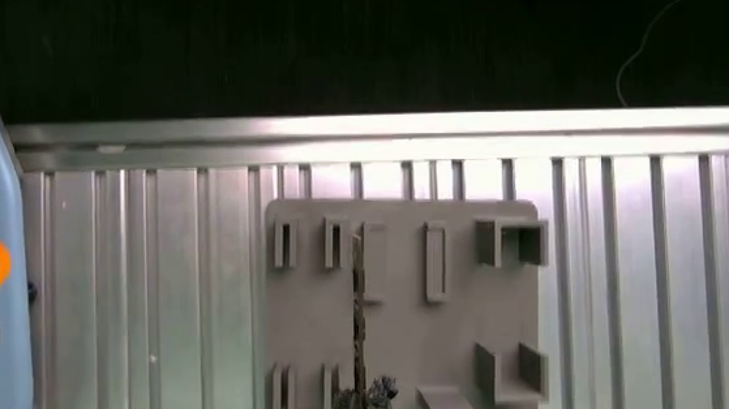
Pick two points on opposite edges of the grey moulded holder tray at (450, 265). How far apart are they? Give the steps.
Real size ≈ 20.5 cm
Edge pixels: (266, 329), (536, 331)
Size in pixels = √((536 − 266)² + (331 − 329)²) = 270 px
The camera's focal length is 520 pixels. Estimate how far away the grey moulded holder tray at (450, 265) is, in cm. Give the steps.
Distance from the camera = focal length × real size ÷ size in pixels = 520 × 20.5 ÷ 270 = 39.5 cm
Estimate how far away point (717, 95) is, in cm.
122.1
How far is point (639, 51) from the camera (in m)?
1.214
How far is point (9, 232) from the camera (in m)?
0.356
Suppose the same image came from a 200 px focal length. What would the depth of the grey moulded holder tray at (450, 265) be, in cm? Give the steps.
Distance from the camera = focal length × real size ÷ size in pixels = 200 × 20.5 ÷ 270 = 15.2 cm
